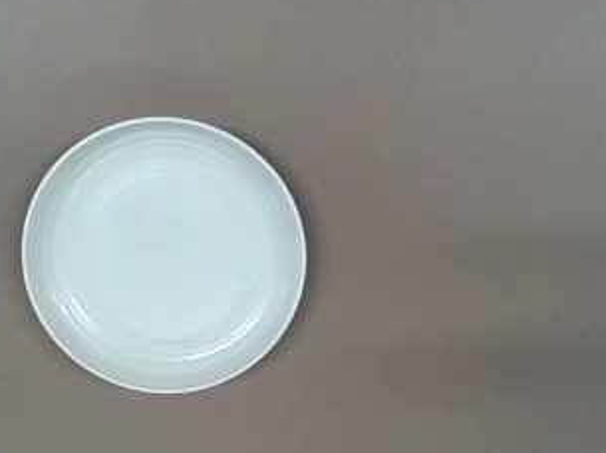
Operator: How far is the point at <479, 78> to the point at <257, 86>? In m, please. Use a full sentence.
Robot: The direct distance between the point at <479, 78> and the point at <257, 86> works out to 0.156 meters.
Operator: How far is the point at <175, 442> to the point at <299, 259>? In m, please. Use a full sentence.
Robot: The direct distance between the point at <175, 442> and the point at <299, 259> works out to 0.179 meters.
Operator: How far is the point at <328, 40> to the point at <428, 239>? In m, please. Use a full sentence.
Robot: The direct distance between the point at <328, 40> and the point at <428, 239> works out to 0.159 meters.
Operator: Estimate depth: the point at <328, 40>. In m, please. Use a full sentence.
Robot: The depth of the point at <328, 40> is 0.539 meters.
